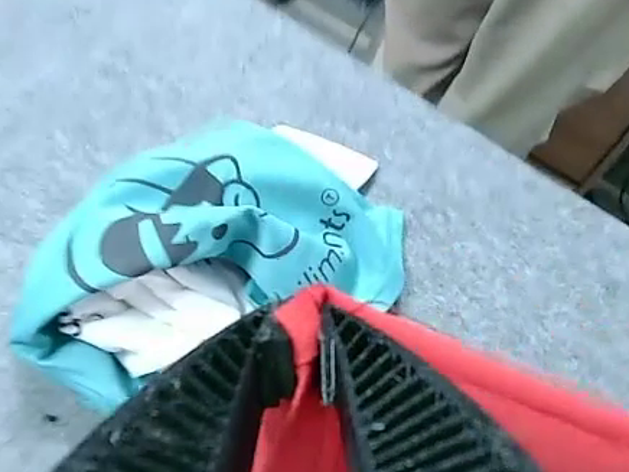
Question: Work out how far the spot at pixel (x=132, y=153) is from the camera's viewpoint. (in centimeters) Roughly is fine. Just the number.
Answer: 46

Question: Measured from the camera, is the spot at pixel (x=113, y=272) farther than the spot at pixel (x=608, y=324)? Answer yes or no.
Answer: No

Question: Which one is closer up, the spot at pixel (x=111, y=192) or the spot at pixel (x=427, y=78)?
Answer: spot at pixel (x=111, y=192)

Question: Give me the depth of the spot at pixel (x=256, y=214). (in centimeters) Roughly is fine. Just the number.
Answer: 36

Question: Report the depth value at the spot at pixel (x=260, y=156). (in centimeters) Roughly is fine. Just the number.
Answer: 38

